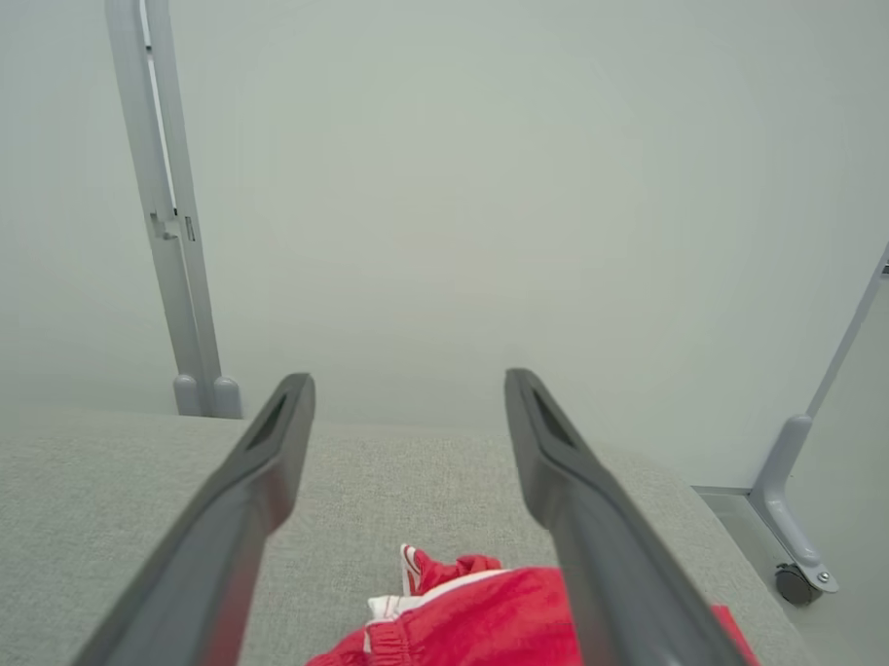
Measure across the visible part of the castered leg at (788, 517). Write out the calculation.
Physical span ≈ 24.6 cm
Endpoints: (776, 440), (803, 603)
Span in the image = √((803 - 776)² + (603 - 440)²) = 165 px
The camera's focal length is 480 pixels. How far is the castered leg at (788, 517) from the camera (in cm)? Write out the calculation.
Depth = focal length × physical span / span in the image = 480 × 24.6 / 165 = 71.6 cm
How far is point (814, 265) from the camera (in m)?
0.644
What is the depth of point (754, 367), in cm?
71.7
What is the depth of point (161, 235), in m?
0.698
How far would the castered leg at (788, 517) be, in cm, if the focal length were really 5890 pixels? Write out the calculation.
Depth = focal length × physical span / span in the image = 5890 × 24.6 / 165 = 878.1 cm
